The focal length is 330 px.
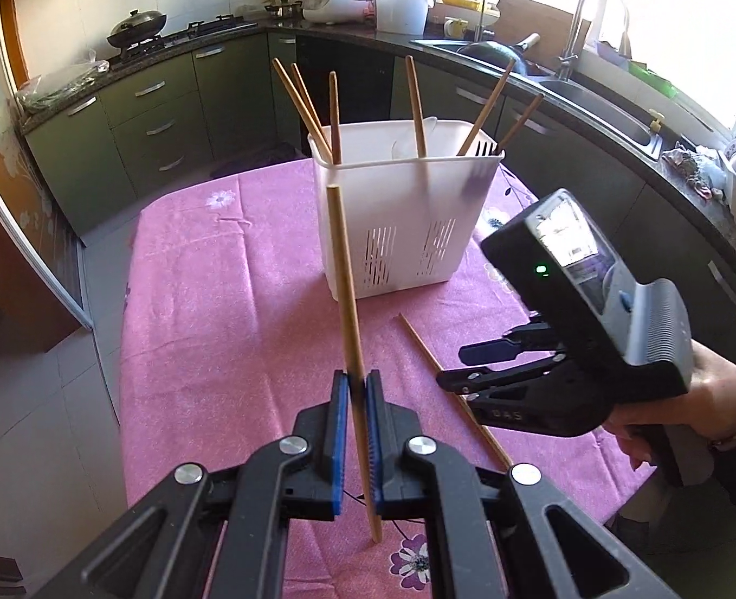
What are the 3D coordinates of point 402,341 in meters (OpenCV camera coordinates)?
(0.032, 0.039, 0.308)

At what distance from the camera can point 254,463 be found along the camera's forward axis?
0.231 feet

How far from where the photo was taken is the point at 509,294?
0.348 metres

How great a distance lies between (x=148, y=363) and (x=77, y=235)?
65.65 inches

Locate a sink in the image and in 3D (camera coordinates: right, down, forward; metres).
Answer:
(601, 101), at (0.783, -0.651, 0.751)

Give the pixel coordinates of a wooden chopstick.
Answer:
[344,280]

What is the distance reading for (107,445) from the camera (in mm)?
794

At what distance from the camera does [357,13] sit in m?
1.044

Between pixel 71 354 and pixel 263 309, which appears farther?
pixel 71 354

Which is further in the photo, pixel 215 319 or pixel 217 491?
pixel 215 319

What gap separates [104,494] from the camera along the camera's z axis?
0.693 m

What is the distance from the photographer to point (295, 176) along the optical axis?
0.456 m

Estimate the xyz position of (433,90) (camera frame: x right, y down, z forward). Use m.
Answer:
(0.198, -0.613, 0.832)

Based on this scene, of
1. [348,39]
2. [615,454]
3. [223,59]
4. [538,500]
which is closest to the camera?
[538,500]

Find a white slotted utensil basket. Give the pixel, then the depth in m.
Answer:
[402,214], 0.248 m

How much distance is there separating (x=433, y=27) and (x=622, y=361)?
150.8 cm

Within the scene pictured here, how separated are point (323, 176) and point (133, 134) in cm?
158.0

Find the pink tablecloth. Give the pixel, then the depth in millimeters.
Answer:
(223,296), 325 millimeters

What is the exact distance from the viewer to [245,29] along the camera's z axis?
113.8 centimetres

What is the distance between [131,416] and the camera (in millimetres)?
238

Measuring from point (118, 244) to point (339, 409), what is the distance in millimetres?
1774

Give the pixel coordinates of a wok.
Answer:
(136, 26)
